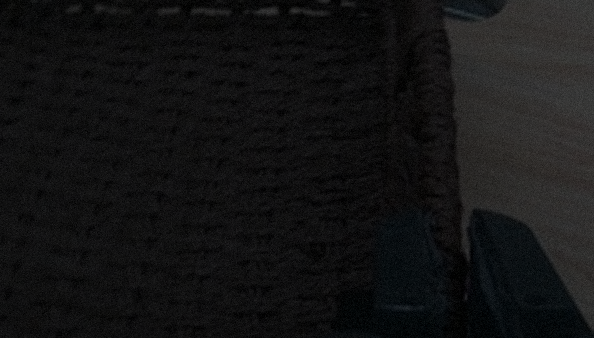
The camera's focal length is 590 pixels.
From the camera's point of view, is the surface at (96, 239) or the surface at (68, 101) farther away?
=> The farther one is the surface at (68, 101).
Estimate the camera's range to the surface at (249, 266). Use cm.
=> 22.3 cm from the camera.
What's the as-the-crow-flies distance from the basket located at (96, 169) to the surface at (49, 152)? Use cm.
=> Just about 2.4 cm.
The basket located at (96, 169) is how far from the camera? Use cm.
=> Maybe 26.4 cm.
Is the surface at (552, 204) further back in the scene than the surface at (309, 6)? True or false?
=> False
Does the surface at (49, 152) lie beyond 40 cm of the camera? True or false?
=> False
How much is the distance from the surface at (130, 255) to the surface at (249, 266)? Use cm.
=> Just about 4.6 cm.
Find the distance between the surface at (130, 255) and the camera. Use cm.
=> Roughly 23.4 cm.
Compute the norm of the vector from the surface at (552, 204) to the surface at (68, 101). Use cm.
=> Looks like 22.5 cm.
